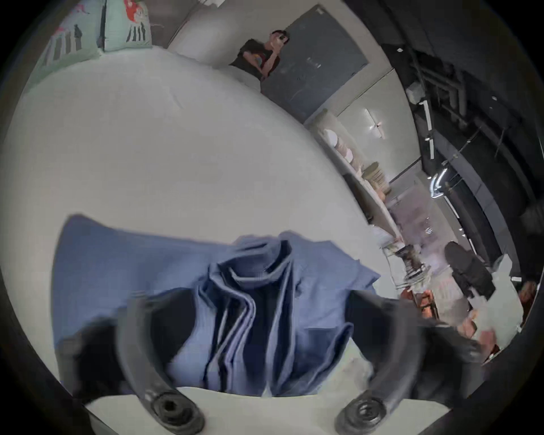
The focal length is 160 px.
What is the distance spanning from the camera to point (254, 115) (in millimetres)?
509

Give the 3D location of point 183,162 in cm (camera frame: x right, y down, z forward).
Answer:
(-11.5, -7.1, 18.1)

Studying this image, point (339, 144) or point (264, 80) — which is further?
point (339, 144)

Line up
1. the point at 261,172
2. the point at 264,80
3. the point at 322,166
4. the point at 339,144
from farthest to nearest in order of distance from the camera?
1. the point at 339,144
2. the point at 264,80
3. the point at 322,166
4. the point at 261,172

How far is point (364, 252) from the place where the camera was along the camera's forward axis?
46.7 centimetres

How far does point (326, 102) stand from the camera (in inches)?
95.71

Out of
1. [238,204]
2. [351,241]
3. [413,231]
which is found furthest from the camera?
[413,231]

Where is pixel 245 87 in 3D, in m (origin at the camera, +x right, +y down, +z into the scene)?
(-0.181, -0.876, 0.843)

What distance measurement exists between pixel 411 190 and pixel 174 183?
7.58 metres

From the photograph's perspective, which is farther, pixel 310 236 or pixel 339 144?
pixel 339 144

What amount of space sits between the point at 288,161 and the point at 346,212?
299 millimetres

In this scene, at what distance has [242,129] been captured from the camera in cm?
35.8

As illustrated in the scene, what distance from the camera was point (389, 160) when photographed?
3768mm

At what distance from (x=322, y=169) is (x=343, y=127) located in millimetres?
2888

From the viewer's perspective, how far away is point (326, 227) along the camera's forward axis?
35.8 centimetres

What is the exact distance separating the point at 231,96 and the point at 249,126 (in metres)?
0.25

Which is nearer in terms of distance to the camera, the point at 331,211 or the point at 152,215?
the point at 152,215

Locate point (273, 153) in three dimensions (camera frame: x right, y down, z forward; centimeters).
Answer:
(0.2, -16.5, 39.4)

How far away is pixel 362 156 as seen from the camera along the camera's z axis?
3.41 m

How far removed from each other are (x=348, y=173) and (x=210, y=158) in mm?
2074

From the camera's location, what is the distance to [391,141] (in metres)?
3.23

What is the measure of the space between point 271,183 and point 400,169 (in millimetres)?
5984

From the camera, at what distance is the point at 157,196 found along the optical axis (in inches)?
5.34
